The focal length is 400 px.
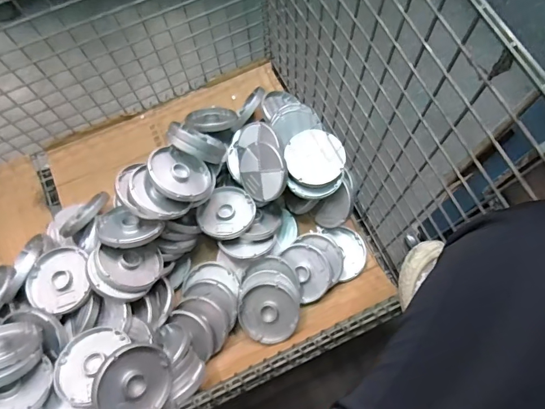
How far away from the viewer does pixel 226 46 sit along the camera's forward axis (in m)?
1.10

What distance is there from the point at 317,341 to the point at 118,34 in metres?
0.78

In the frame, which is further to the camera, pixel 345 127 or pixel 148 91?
pixel 148 91

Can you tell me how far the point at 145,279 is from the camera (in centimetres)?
86.8

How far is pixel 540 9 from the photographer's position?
1415 millimetres

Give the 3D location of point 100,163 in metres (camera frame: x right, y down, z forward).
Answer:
(-0.479, -0.115, 1.132)

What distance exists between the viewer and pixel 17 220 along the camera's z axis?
1.08 m

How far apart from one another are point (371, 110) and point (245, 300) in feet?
1.68

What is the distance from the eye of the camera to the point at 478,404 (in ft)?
0.99

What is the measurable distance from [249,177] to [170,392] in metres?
0.49

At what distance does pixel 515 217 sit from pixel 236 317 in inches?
27.95

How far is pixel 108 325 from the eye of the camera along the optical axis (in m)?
0.85

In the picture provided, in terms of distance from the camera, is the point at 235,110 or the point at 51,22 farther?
the point at 235,110

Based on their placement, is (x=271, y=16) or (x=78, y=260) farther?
(x=271, y=16)

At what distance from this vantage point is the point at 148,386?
0.74m

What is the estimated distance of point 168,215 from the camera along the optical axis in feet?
2.82

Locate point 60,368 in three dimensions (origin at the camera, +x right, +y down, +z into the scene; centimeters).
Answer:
(-39.3, 30.4, 75.4)

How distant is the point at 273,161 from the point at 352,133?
0.19 metres

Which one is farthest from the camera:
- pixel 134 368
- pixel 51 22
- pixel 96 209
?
pixel 96 209

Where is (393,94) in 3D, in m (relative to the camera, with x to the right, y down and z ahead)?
(0.186, -0.170, 0.612)

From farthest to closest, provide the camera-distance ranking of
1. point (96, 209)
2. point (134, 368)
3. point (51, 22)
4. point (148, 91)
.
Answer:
point (148, 91) > point (96, 209) > point (51, 22) > point (134, 368)

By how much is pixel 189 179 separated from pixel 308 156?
0.28m

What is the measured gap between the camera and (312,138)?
93.7 cm
